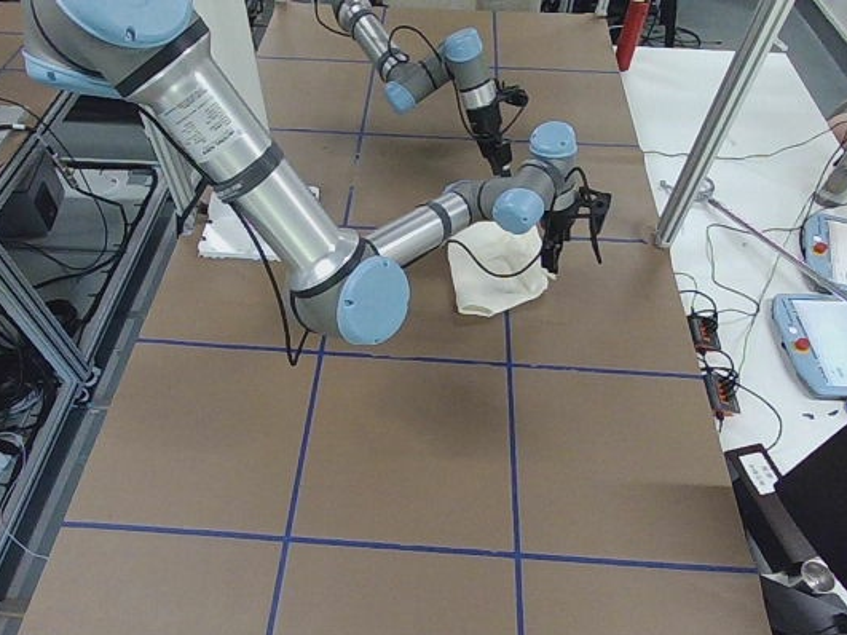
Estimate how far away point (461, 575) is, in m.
0.987
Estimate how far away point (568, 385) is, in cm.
121.2
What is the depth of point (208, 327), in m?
1.295
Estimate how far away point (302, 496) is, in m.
1.064
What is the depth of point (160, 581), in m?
0.980
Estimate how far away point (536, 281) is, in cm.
133.0
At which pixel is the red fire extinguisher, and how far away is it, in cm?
(627, 47), 206.2 cm
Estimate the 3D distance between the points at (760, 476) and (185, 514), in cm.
107.6
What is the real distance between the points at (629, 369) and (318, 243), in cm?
78.5
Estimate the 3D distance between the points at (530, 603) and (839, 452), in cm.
51.7
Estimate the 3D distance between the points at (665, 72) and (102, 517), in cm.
227.0
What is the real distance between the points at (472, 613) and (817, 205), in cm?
156.7
